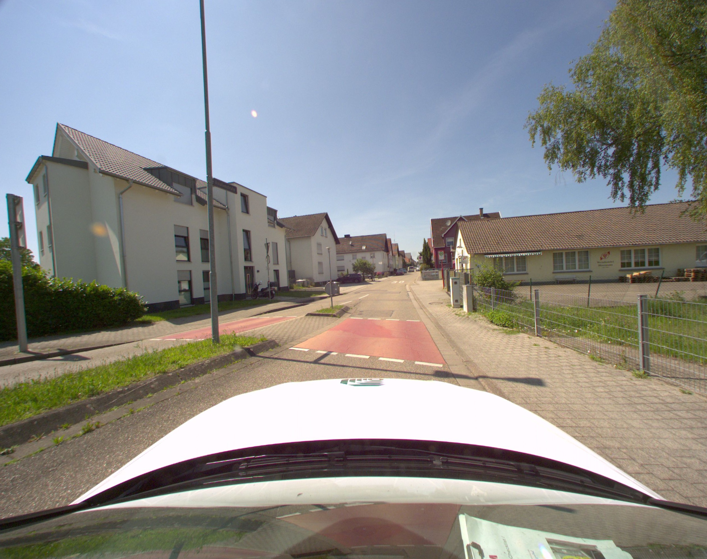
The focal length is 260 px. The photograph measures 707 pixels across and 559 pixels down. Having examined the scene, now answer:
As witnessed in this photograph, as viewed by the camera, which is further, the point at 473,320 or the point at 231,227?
the point at 231,227

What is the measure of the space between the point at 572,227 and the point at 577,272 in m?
4.57

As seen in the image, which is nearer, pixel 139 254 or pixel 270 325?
pixel 270 325

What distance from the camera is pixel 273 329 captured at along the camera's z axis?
8294mm

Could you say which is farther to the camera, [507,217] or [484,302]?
[507,217]

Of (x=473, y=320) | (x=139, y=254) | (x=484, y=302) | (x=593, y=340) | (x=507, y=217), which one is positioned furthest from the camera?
(x=507, y=217)

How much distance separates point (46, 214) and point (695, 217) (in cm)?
2935

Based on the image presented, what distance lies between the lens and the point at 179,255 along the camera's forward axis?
1675 cm

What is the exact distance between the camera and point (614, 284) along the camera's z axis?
64.3 feet

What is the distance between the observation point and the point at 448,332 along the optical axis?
24.2 ft

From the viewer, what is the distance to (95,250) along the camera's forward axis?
1538 cm

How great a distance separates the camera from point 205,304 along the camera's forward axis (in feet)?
59.3

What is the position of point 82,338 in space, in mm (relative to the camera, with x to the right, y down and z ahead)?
(-8706, 1891, 8344)

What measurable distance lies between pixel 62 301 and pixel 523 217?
33.0 meters

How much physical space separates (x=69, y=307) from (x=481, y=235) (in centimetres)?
2767

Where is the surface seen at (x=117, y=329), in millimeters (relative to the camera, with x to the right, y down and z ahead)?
(-8881, 1883, 9744)

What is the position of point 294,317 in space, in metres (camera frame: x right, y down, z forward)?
(-2.70, 1.62, 11.15)

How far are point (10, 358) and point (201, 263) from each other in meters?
12.4

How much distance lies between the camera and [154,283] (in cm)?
1482

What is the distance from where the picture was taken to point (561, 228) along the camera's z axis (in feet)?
78.4

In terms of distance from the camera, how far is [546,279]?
2229 centimetres

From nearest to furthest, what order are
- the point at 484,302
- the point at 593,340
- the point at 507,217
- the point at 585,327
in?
1. the point at 593,340
2. the point at 585,327
3. the point at 484,302
4. the point at 507,217

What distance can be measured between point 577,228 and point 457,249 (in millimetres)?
11462
